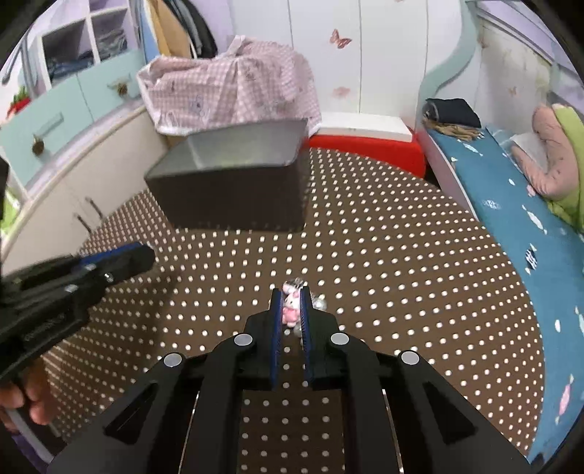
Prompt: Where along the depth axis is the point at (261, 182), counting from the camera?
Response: It's roughly 6.3 in from the lens.

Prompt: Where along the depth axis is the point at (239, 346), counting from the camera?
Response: It's roughly 2.9 in from the lens.

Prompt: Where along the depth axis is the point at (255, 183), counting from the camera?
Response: It's roughly 6.4 in from the lens.

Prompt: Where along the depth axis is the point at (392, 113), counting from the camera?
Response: It's roughly 46.0 in from the lens.

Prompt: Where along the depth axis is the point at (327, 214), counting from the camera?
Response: It's roughly 8.2 in from the lens.

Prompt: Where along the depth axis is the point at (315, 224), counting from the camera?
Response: It's roughly 8.0 in from the lens.

